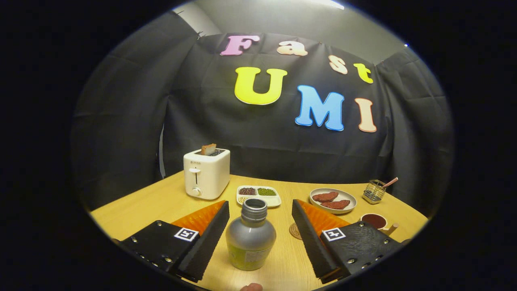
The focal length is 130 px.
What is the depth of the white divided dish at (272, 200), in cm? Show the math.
Real size ≈ 15.8 cm
Edges: (236, 194), (280, 198)
Size in pixels = √((280 - 236)² + (198 - 194)²) = 44 px
Distance from the camera = focal length · real size / size in pixels = 130 · 15.8 / 44 = 46.7 cm
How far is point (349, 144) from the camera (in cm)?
70.0
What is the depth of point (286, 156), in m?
0.70
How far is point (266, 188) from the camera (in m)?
0.53
